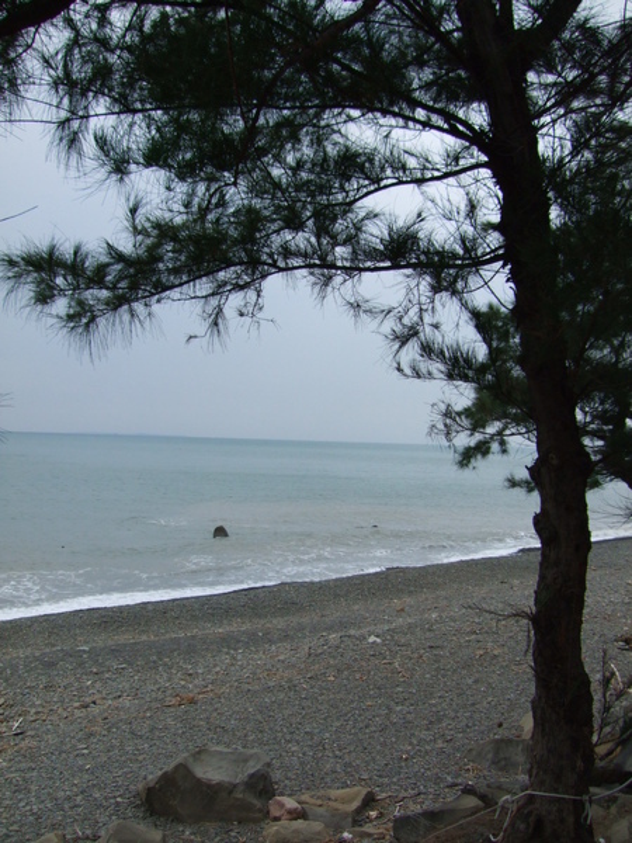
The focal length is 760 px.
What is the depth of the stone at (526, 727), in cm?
436.7
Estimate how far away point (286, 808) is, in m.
3.377
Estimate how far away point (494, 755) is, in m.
3.861
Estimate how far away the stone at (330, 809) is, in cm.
346.9
